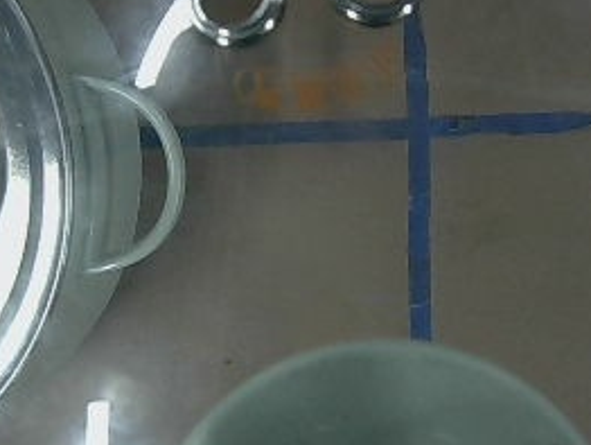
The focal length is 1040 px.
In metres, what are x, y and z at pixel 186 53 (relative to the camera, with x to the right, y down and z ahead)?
(-0.047, -0.073, 0.451)

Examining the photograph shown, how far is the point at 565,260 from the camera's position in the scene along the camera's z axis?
19.30 inches

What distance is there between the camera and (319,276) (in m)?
0.495

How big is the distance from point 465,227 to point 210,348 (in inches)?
5.30

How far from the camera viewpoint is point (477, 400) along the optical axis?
15.2 centimetres

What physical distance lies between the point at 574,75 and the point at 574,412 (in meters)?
0.160

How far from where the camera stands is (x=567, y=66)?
478mm

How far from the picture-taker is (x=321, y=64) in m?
0.482

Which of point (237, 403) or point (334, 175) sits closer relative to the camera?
point (237, 403)

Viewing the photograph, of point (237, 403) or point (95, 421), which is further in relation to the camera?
point (95, 421)

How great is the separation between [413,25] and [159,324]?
18.5 centimetres

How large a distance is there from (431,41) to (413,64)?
13 mm

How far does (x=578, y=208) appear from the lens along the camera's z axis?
487 millimetres

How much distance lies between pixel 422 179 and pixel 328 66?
6.9 cm

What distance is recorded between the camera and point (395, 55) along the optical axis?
0.480 meters

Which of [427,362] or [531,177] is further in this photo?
[531,177]

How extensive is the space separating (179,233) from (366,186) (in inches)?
3.60

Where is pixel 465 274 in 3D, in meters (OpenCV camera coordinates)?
(0.081, 0.025, 0.493)

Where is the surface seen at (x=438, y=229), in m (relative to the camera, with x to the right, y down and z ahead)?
(0.068, 0.003, 0.490)

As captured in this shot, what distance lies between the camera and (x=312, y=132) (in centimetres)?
48.6

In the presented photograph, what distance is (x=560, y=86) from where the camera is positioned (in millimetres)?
479
